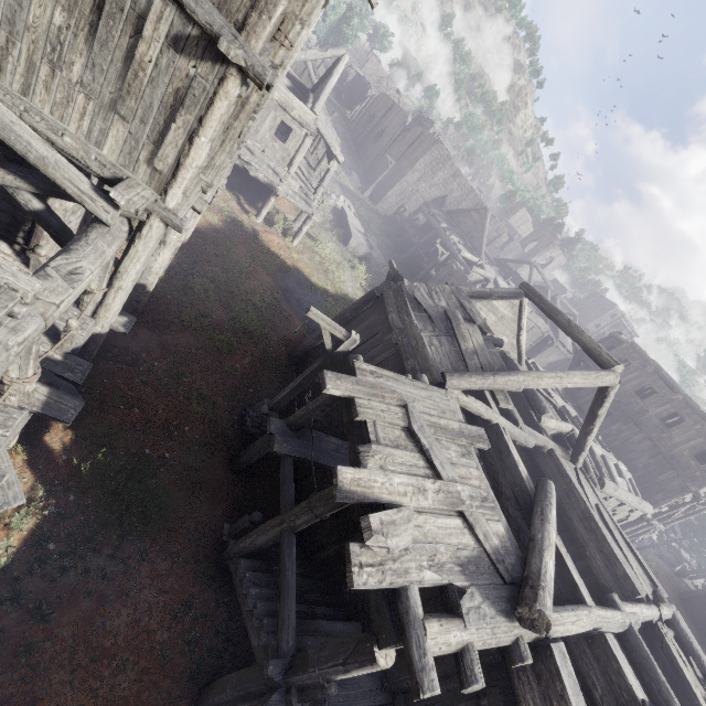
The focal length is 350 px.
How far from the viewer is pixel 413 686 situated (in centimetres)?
401

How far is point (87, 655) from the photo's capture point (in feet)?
19.2

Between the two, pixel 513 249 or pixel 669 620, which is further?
pixel 513 249

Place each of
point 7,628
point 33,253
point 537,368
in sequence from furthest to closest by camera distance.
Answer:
point 537,368 → point 33,253 → point 7,628

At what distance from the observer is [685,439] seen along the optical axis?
2003 centimetres

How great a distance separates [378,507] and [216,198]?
16363mm

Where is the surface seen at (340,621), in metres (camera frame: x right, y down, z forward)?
(-0.25, 5.38, 7.07)

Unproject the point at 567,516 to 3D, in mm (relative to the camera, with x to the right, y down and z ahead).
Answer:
(6695, 5112, 11016)

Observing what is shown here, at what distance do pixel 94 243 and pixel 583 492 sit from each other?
1423cm

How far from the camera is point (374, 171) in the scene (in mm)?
45688

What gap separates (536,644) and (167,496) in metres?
7.53

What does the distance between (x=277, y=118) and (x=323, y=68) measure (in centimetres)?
6610

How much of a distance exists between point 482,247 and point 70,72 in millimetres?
29652

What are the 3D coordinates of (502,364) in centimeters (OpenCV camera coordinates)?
(422, 33, 997)

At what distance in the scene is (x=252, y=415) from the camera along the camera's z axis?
1045cm

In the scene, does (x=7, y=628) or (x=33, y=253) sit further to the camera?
(x=33, y=253)

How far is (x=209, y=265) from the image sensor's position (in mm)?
14039

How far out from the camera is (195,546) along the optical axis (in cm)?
798

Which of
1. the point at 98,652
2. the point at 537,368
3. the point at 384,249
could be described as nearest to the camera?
the point at 98,652

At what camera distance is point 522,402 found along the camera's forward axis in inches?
540

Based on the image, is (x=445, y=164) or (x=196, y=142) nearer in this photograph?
(x=196, y=142)

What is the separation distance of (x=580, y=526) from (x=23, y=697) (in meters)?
13.0

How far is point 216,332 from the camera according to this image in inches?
483
